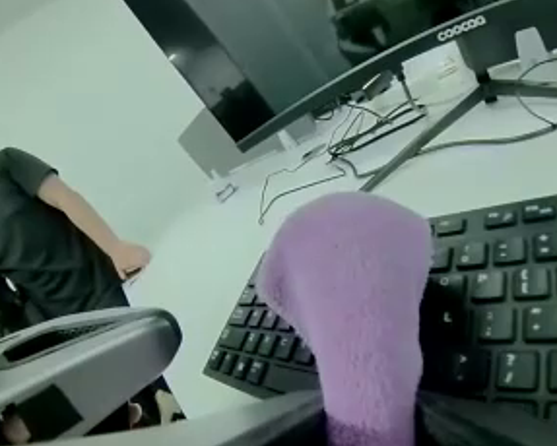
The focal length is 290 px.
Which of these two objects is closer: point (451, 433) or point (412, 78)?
point (451, 433)

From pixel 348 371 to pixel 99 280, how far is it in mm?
1128

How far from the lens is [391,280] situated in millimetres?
93

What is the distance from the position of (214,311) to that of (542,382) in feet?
1.137

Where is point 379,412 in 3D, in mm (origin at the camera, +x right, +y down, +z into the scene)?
(27, 56, 73)

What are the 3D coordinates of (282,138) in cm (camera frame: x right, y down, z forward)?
(0.6, -24.0, 84.4)

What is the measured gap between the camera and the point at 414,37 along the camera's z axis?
22.9cm

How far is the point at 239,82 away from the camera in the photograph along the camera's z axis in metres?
0.350

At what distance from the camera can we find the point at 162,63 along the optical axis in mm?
2226

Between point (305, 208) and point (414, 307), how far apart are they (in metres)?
0.057

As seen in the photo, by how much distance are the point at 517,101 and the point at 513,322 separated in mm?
295

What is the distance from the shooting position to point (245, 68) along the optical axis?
1.098 ft

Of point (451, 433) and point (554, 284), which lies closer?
point (451, 433)

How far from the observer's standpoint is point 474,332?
0.096 meters

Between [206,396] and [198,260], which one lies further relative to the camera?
[198,260]

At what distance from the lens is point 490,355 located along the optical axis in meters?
0.085

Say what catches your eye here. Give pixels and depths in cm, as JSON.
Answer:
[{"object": "cloth", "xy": [348, 303], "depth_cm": 9.3}]

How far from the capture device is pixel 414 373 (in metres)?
0.081
